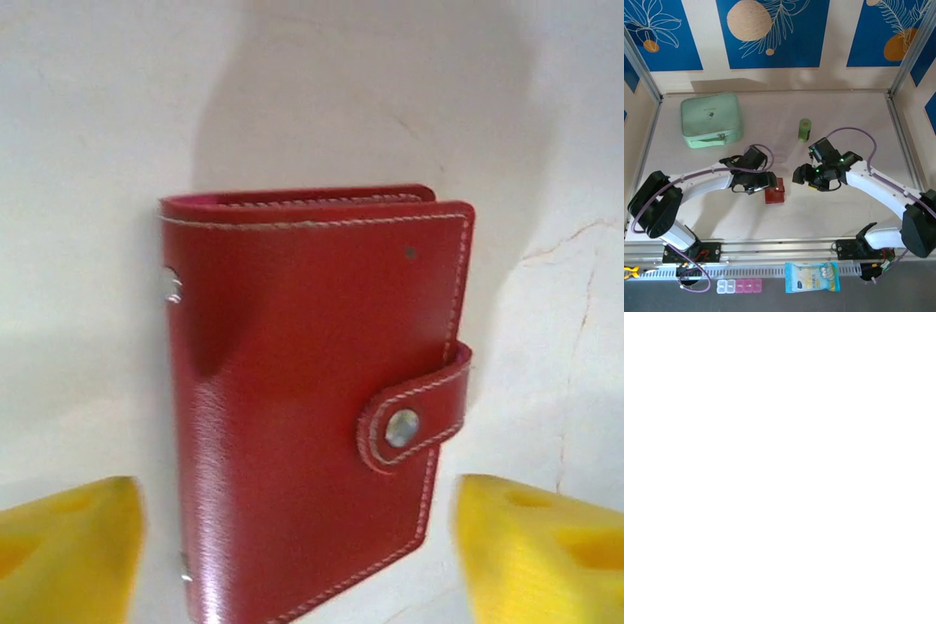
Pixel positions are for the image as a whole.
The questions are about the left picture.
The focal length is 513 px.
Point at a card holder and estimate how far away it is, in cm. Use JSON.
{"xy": [308, 404], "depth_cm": 11.1}
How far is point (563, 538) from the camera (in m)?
0.070
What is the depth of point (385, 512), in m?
0.136
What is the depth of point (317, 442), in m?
0.116
